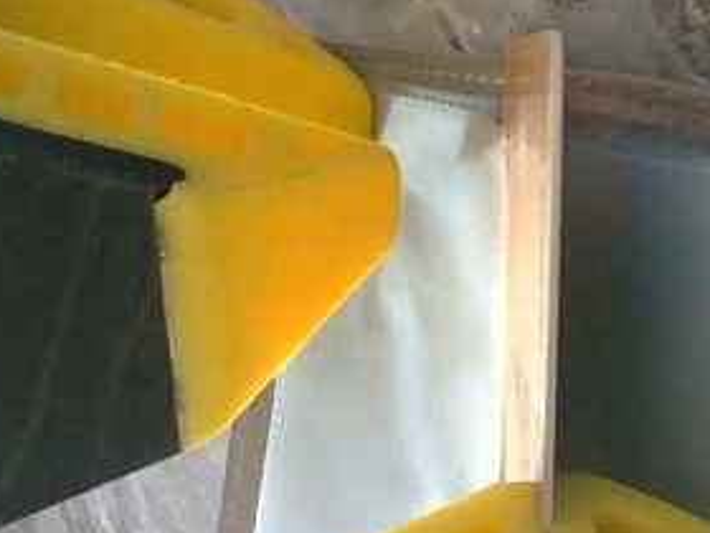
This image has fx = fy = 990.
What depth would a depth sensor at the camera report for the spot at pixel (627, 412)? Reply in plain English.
Close to 106 millimeters.

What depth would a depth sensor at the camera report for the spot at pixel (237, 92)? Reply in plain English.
Close to 146 millimeters.

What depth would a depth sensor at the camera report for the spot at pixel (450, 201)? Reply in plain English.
Close to 135 millimeters.

